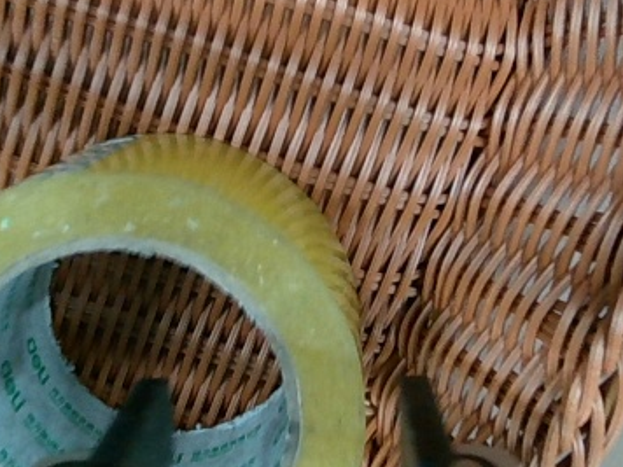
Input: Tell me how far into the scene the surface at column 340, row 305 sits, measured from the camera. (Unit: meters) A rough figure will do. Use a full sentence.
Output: The depth of the surface at column 340, row 305 is 0.15 meters.
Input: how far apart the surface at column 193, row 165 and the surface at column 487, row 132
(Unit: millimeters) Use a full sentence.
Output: The estimated distance from the surface at column 487, row 132 to the surface at column 193, row 165 is 81 millimeters.
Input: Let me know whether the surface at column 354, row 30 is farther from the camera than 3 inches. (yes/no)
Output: yes
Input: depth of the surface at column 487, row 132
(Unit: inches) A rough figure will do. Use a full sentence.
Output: In this image, the depth of the surface at column 487, row 132 is roughly 7 inches.
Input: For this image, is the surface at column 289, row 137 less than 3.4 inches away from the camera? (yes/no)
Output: no
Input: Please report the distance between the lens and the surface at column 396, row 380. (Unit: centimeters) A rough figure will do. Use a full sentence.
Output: The surface at column 396, row 380 lies at roughly 20 centimeters from the camera.
